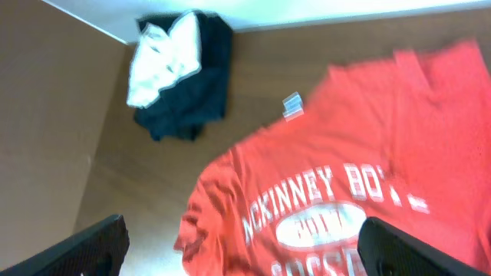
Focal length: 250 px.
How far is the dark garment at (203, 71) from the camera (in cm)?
57.2
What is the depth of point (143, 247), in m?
0.604
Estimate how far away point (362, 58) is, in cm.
39.9
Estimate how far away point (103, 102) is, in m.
0.857
